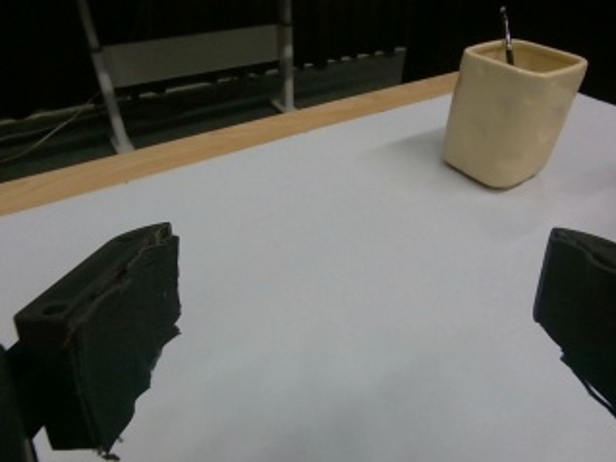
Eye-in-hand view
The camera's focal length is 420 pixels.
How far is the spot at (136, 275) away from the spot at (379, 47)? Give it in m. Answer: My estimate is 2.87 metres.
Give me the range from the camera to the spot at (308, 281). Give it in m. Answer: I'd estimate 0.30 metres.
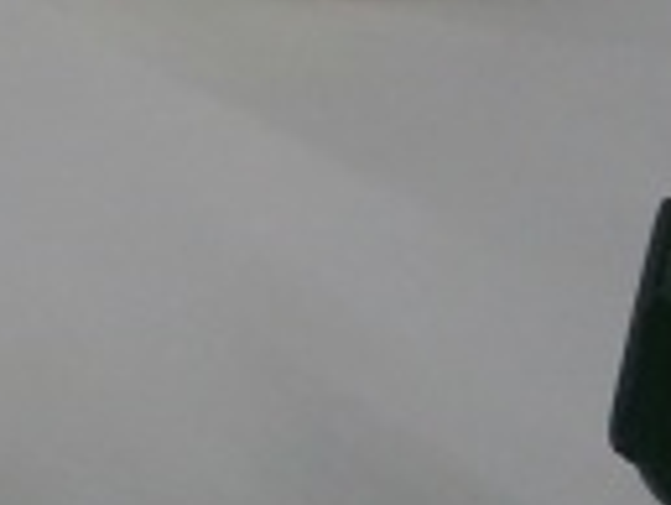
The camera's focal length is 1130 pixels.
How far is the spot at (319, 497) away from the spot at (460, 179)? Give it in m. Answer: My estimate is 0.08 metres.
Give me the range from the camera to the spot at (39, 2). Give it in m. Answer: I'd estimate 0.26 metres.
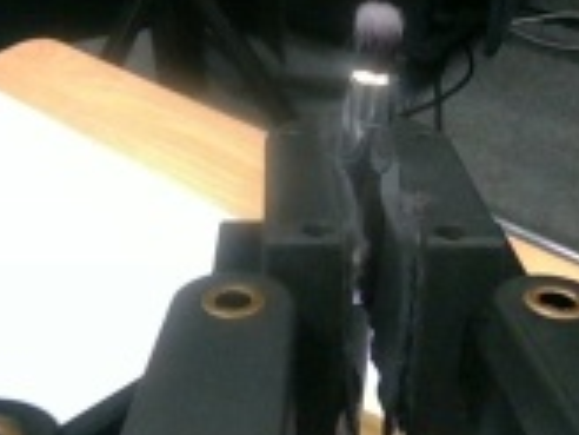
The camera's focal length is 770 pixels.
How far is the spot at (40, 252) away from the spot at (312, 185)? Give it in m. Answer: My estimate is 0.34 metres.
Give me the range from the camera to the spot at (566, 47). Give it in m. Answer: I'd estimate 1.85 metres.
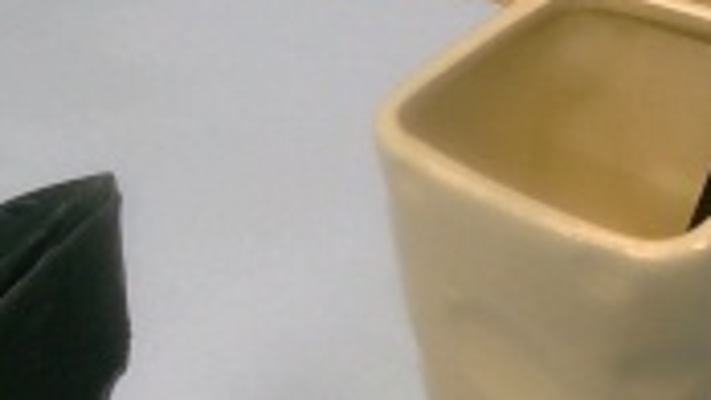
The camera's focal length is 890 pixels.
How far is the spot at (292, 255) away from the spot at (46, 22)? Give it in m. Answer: My estimate is 0.26 metres.
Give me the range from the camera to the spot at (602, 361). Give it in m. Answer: I'd estimate 0.17 metres.
